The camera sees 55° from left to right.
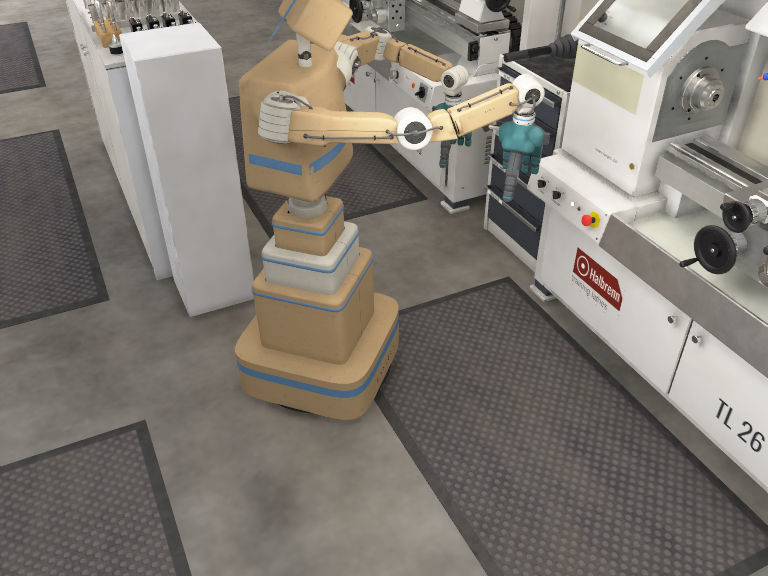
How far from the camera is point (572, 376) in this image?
274.4 cm

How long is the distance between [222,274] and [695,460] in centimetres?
189.5

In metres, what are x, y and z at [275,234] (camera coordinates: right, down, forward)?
(-0.350, -0.173, 2.359)

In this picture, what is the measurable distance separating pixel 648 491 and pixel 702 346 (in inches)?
19.38

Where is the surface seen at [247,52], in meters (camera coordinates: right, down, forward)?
(-1.031, -1.779, 5.520)

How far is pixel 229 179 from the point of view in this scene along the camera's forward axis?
9.070ft

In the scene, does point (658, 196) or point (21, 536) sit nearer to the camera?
point (21, 536)

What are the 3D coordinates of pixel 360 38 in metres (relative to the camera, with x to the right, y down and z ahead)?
(-0.076, -0.807, 2.362)

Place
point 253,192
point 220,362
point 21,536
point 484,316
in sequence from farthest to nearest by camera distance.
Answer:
point 253,192
point 484,316
point 220,362
point 21,536

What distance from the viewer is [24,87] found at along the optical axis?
498.0 centimetres

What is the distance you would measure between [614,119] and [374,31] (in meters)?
0.867

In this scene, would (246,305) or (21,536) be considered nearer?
(21,536)

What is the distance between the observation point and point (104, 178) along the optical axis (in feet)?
13.068

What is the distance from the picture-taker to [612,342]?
2708 millimetres

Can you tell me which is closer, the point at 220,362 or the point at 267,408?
the point at 267,408

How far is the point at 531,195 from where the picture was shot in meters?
3.111

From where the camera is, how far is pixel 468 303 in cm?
309.3

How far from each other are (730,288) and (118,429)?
2.055m

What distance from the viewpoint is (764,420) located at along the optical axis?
2145 mm

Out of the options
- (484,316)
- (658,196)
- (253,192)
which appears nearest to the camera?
(658,196)

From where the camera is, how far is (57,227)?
11.736 ft

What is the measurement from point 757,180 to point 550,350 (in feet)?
3.197

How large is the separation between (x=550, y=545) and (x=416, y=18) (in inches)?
102.40
